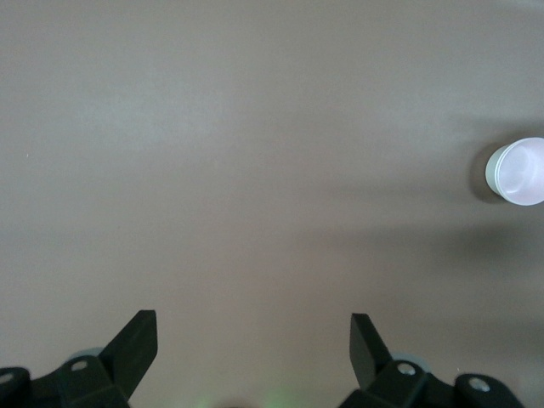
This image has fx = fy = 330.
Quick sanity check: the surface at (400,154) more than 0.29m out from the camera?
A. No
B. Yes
B
